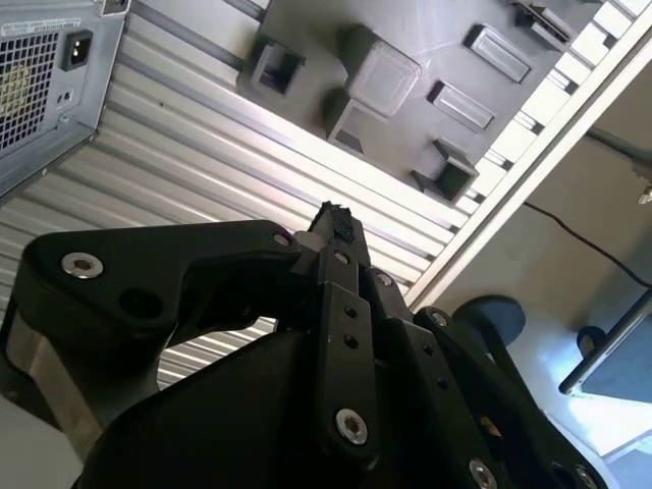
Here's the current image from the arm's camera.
What's the spatial distance between point (296, 131) and point (476, 330)?
(A) 2710 millimeters (B) 5012 millimeters (C) 793 millimeters (D) 1466 millimeters
D
Now determine: point (339, 74) or point (200, 344), which is farther from the camera?
(A) point (339, 74) (B) point (200, 344)
B
Work out how far point (134, 397) is from point (339, 74).
(A) 151 millimeters (B) 605 millimeters (C) 76 millimeters (D) 303 millimeters
D
From the camera's point of view, is point (296, 131) more than 200 millimeters away?
(A) Yes (B) No
A
Please determine how far apart point (200, 344) and point (377, 173) are.
(A) 300 millimeters (B) 1215 millimeters (C) 603 millimeters (D) 149 millimeters
A
For this image, determine the depth of point (508, 24).
(A) 614 millimeters (B) 302 millimeters (C) 148 millimeters (D) 1251 millimeters
B
depth of point (377, 173)
(A) 178 millimeters (B) 258 millimeters (C) 123 millimeters (D) 373 millimeters
D
Please compare point (476, 330) and point (134, 397) and say which is nearer to the camera.
(A) point (134, 397) (B) point (476, 330)
A
